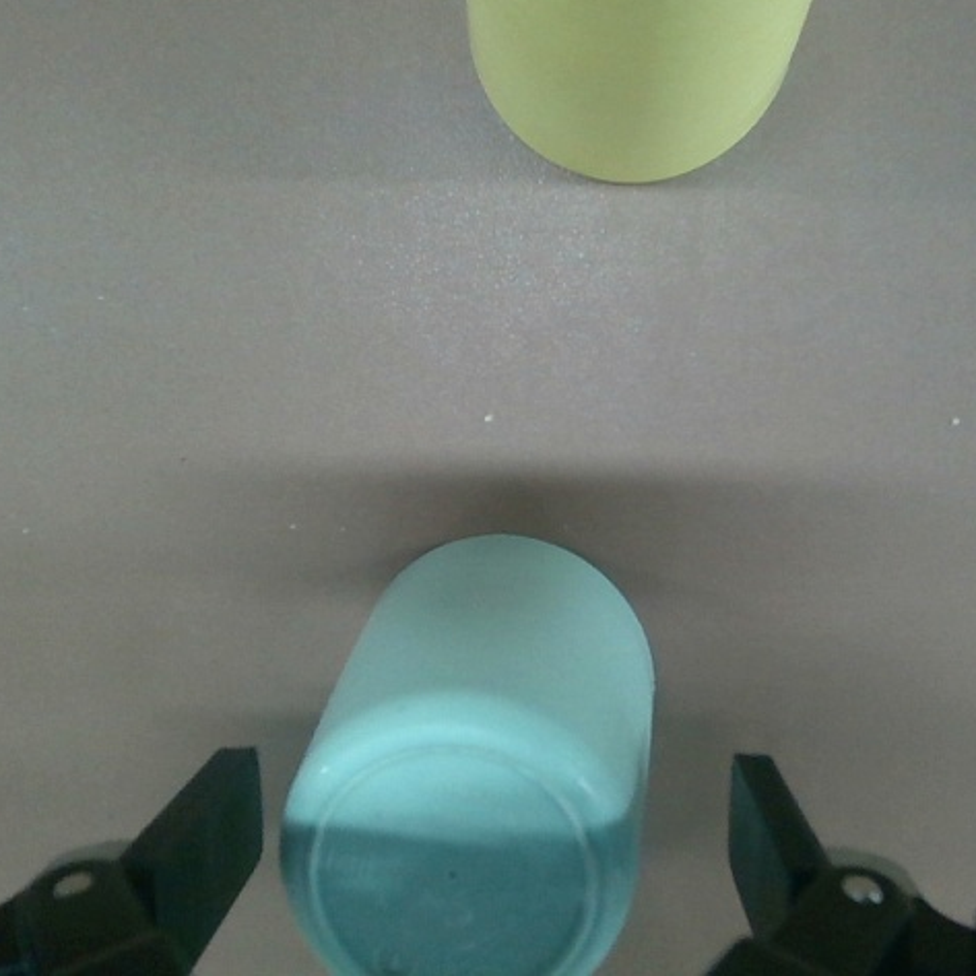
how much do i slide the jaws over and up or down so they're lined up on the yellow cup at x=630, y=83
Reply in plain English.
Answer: Lining the jaws up with the yellow cup at x=630, y=83 requires a translation of 2.4 cm to the right and 13.4 cm up.
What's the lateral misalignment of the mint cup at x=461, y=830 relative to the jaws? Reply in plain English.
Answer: The side-to-side move that centers the gripper on the mint cup at x=461, y=830 is 0.4 cm to the left.
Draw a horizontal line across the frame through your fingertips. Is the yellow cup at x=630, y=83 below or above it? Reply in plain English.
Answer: The yellow cup at x=630, y=83 appears above the fingertips in the frame.
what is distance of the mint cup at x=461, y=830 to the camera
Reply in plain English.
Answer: The mint cup at x=461, y=830 has a depth from the camera of 11.7 cm.
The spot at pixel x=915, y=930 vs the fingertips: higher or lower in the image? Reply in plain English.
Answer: The spot at pixel x=915, y=930 is lower in the image.
